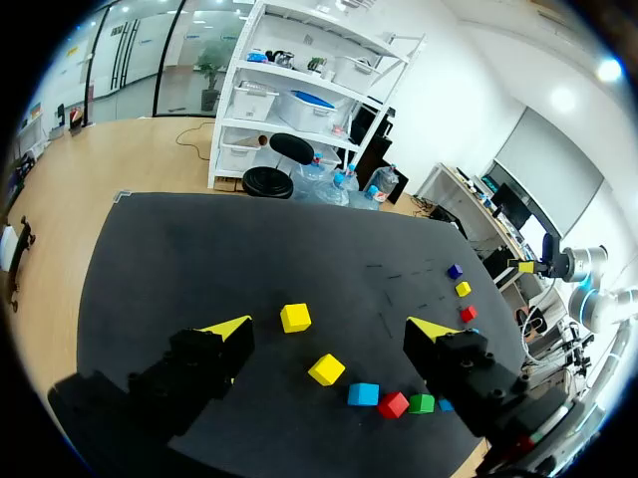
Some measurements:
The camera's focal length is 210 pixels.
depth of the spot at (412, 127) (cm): 207.8
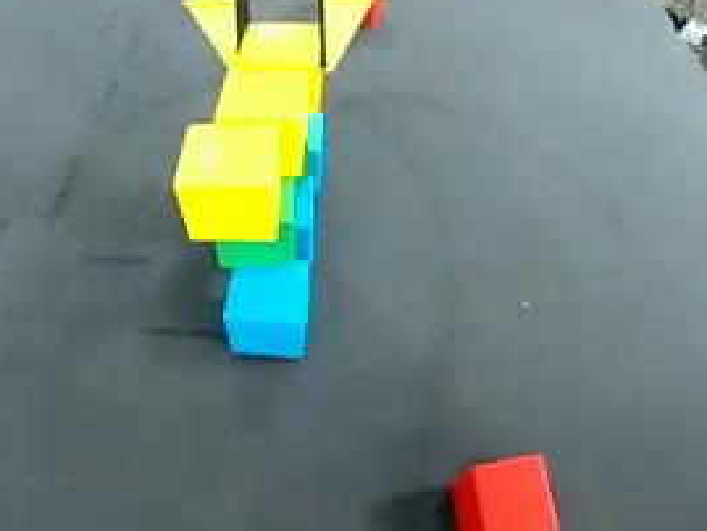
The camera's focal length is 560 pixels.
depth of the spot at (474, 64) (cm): 36.5
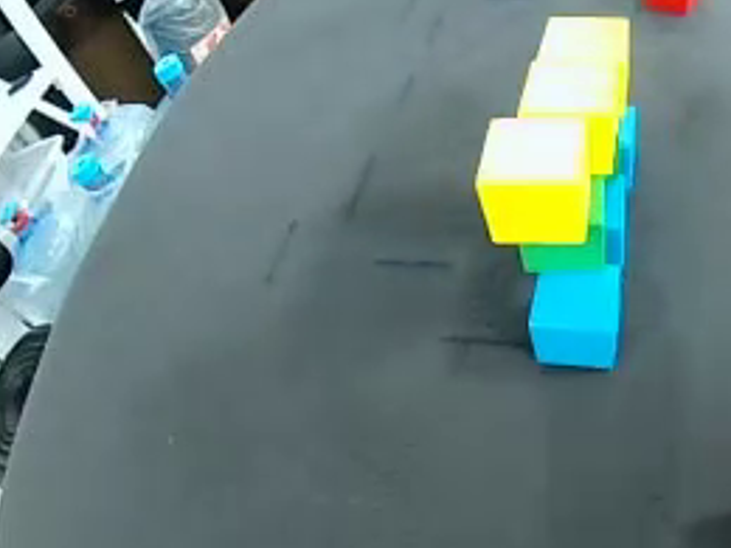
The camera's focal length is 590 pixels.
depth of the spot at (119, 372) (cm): 32.0
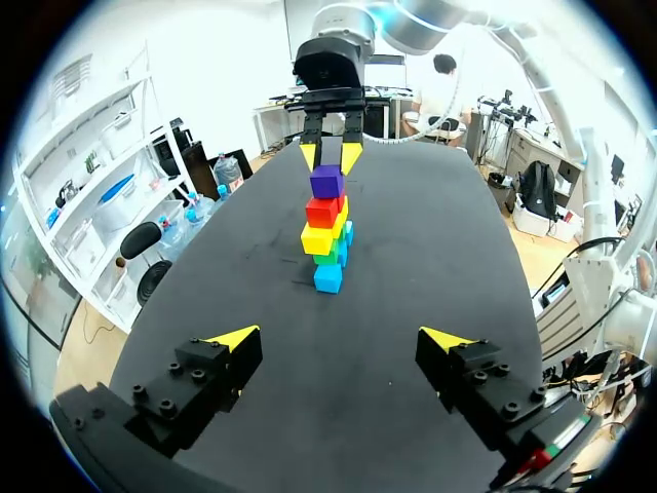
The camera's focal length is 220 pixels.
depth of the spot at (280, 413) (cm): 18.9
